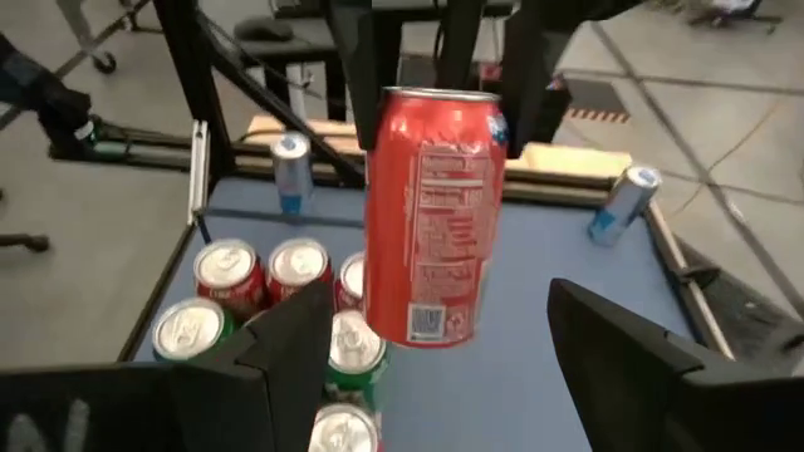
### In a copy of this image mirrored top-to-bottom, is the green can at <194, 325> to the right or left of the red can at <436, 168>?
left

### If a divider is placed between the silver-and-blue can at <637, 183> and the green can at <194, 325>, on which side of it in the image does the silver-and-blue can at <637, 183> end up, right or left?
right

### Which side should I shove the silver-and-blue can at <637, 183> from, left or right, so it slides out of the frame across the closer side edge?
left

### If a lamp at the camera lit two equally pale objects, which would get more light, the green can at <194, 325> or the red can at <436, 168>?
the red can

